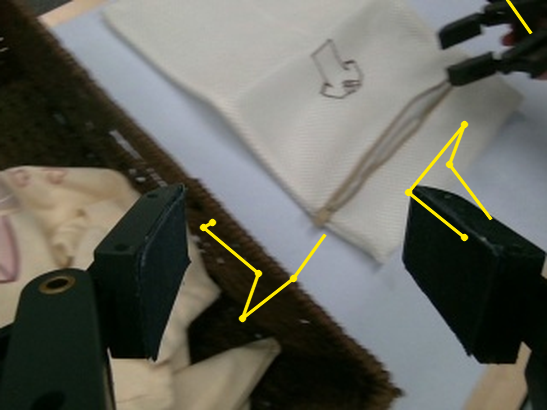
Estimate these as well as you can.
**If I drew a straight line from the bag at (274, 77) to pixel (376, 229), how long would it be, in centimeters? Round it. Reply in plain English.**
The Euclidean distance from the bag at (274, 77) to pixel (376, 229) measures 18 centimeters.

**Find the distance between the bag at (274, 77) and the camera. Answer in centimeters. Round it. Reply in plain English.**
The z-distance from the camera to the bag at (274, 77) is 36 centimeters.

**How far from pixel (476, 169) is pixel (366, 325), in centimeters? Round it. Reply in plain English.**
Measured point to point, pixel (366, 325) and pixel (476, 169) are 21 centimeters apart.

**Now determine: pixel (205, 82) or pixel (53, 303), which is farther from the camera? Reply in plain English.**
As for pixel (205, 82) and pixel (53, 303), the farther away is pixel (205, 82).

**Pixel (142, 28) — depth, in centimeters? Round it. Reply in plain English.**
The distance between the lens and pixel (142, 28) is 37 centimeters.

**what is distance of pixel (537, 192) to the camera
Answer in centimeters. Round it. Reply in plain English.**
The camera is separated from pixel (537, 192) by 40 centimeters.

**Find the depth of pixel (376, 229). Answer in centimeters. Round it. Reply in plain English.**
Seen from the camera, pixel (376, 229) lies at a depth of 34 centimeters.

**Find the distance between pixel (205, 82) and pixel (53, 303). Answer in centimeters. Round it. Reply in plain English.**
The segment joining pixel (205, 82) and pixel (53, 303) has a length of 33 centimeters.

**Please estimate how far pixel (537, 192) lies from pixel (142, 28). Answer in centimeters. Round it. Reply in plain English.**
distance from pixel (537, 192) to pixel (142, 28) is roughly 45 centimeters

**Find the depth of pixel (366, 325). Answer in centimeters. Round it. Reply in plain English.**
The camera's distance to pixel (366, 325) comes out to 31 centimeters.

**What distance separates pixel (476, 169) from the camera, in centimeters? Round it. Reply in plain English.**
The distance from the camera to pixel (476, 169) is 40 centimeters.

